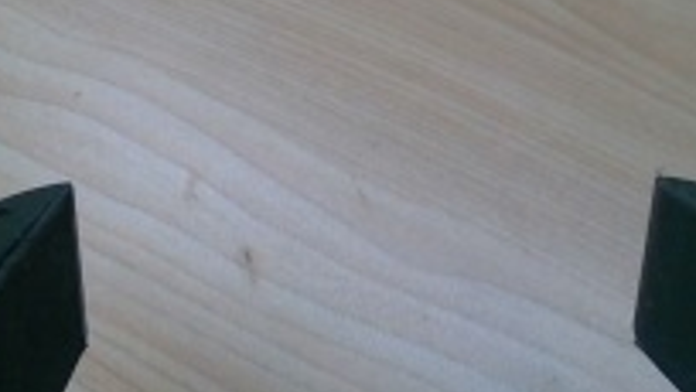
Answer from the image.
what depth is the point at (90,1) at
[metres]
Around 0.235 metres
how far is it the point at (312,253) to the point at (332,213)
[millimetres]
Around 13 millimetres
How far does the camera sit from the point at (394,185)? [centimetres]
Around 20.0 centimetres
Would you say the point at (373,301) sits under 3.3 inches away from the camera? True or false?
False
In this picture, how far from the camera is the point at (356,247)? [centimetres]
Around 19.0 centimetres
